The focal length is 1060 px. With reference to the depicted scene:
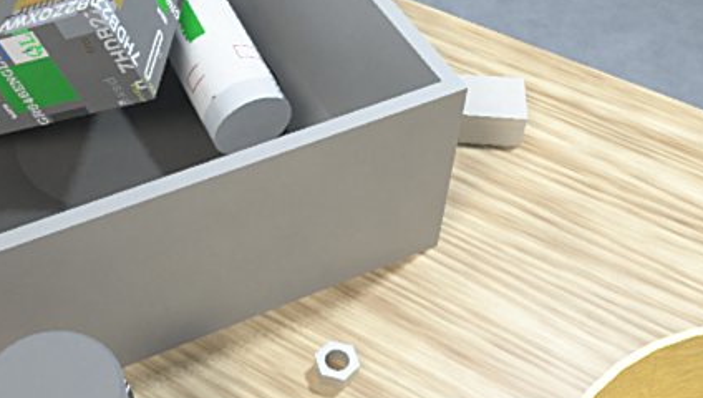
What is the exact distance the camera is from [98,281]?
1.528ft

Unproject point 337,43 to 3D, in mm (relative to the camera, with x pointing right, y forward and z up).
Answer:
(-8, 595, 87)

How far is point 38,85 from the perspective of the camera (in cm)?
53.4

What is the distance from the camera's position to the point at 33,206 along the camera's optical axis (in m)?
0.571

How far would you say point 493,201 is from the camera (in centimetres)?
61.1

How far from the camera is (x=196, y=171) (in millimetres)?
454

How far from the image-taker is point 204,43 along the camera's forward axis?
0.586 meters

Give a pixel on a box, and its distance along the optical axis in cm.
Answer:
[20, 32], 50.7 cm

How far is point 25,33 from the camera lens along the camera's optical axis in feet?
1.666

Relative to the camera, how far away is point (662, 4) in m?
2.155

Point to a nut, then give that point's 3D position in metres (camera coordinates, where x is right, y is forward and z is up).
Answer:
(342,355), at (-0.005, 0.534, -0.077)
